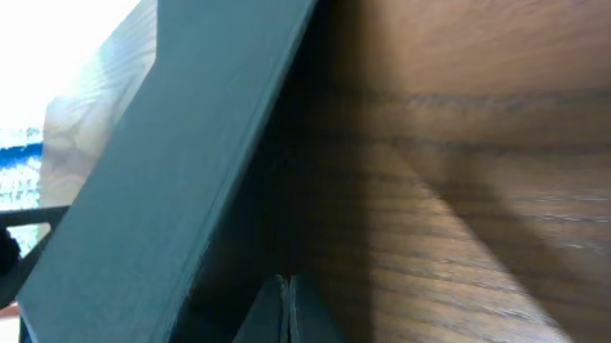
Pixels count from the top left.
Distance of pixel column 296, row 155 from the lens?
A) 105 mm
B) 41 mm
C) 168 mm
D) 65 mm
C
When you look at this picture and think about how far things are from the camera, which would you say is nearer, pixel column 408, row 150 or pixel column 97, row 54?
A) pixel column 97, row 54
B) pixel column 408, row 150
B
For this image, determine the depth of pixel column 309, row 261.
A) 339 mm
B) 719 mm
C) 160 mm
C
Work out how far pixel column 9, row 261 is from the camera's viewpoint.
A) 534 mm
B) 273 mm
B
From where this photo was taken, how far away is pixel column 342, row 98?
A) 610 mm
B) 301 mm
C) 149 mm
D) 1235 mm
C
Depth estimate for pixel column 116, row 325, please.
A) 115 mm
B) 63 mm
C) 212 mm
A
